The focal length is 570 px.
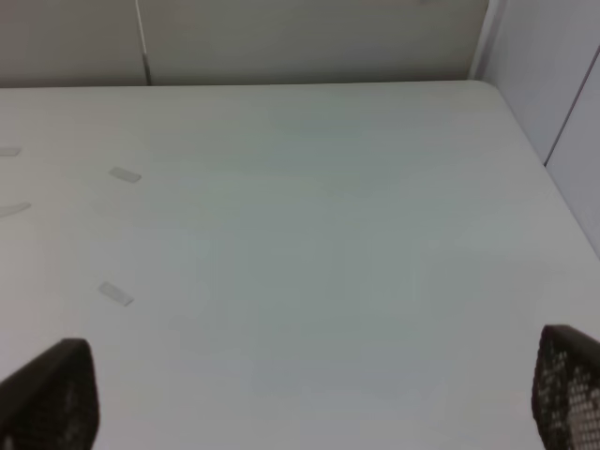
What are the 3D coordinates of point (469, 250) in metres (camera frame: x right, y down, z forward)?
(0.148, 0.021, 0.509)

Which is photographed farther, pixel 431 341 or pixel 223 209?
pixel 223 209

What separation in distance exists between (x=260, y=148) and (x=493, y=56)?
32.2 centimetres

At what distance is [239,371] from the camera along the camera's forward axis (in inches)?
16.32

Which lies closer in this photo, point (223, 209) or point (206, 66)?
point (223, 209)

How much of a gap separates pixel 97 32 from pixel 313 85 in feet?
0.83

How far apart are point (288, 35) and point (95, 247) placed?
0.34 metres

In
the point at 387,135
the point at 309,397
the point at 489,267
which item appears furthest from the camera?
the point at 387,135

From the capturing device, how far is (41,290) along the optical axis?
1.492 feet

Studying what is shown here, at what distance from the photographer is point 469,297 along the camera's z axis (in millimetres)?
471

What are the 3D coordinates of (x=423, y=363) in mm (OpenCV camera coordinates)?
(90, 101, 426)

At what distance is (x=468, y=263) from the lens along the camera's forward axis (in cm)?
49.8

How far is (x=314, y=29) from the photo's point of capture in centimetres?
66.8

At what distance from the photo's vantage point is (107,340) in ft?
1.40

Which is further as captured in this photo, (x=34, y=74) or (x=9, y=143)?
(x=34, y=74)

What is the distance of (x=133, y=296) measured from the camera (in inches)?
17.90

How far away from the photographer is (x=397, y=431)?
389mm

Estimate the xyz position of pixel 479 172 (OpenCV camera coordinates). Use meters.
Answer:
(0.181, -0.055, 0.585)

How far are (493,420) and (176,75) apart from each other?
523 mm

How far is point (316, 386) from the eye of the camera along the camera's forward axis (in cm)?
40.9

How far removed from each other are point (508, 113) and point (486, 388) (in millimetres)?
364

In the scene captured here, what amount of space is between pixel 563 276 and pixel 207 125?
1.246 ft

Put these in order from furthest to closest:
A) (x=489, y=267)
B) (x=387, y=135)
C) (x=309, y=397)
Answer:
(x=387, y=135) → (x=489, y=267) → (x=309, y=397)
